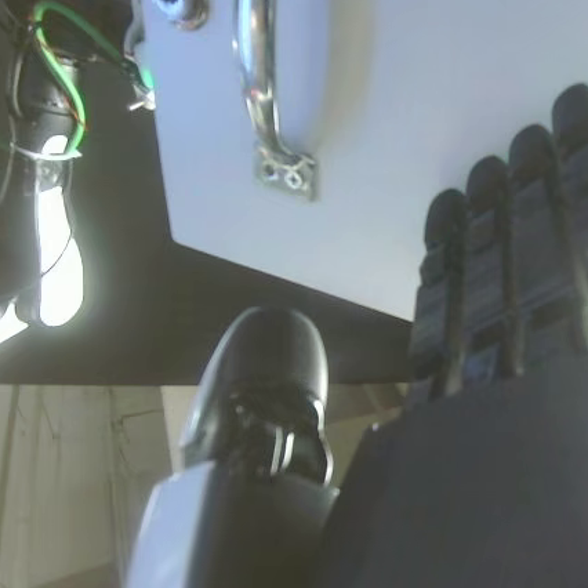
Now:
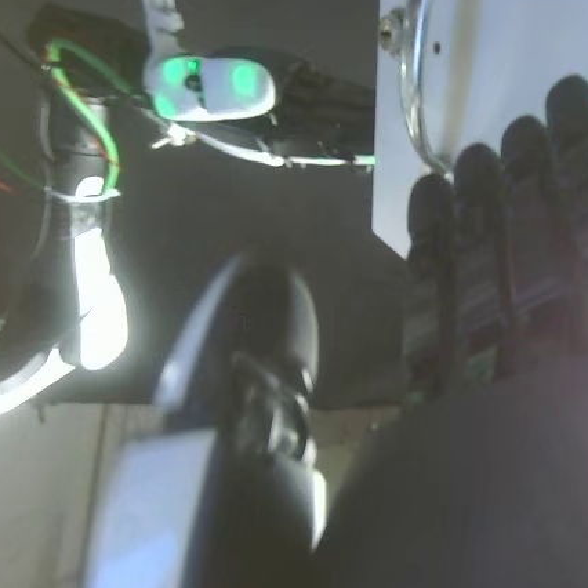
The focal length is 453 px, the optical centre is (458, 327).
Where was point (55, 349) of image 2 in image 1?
[12, 305]
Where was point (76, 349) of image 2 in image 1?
[35, 305]
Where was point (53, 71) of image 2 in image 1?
[35, 30]
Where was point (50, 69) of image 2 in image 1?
[32, 29]
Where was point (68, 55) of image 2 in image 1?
[53, 16]
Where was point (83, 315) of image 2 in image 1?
[44, 271]
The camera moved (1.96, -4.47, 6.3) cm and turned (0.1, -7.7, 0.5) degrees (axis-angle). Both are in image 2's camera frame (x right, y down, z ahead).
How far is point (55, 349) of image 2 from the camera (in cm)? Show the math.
Match in image 1: (12, 305)
Lens distortion: too large to triangulate
Depth ~ 49.9 cm
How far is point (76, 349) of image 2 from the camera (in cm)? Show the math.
Match in image 1: (35, 305)
Lens distortion: too large to triangulate
Depth ~ 50.0 cm
